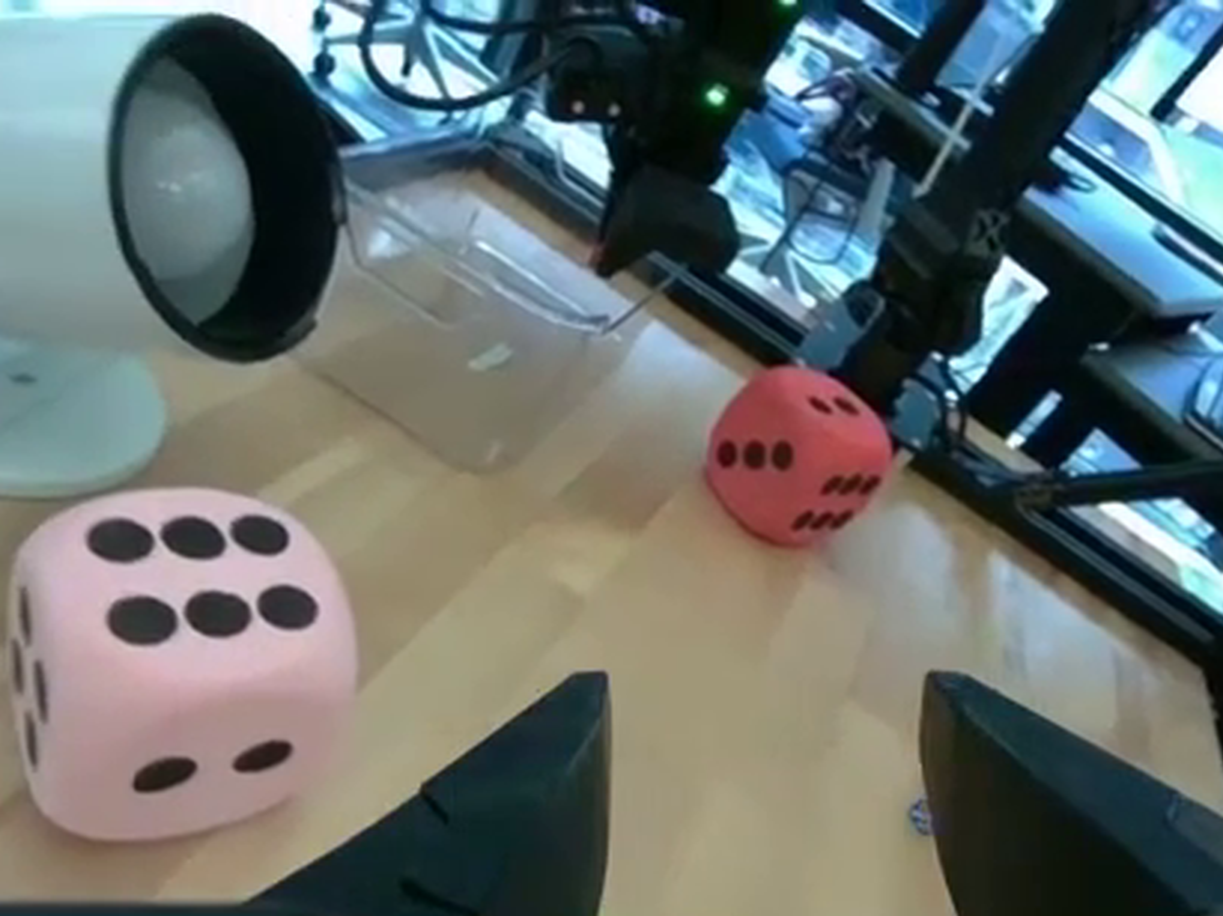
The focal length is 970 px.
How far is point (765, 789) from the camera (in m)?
0.505
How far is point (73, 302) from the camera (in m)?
0.327
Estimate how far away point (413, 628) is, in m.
0.463
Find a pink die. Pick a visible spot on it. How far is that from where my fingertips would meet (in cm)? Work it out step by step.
Where the fingertips would meet: at (757, 718), depth ≈ 11.0 cm
Pink die: at (177, 601), depth ≈ 29.1 cm
Forward = object depth - fingertip depth = 29.1 - 11.0 = 18.1 cm
Right of the fingertips ≈ -15.9 cm
Down from the fingertips ≈ -0.3 cm
Straight-line distance = sqrt(forward^2 + right^2 + down^2) = sqrt(18.1^2 + (-15.9)^2 + (-0.3)^2) = 24.1 cm
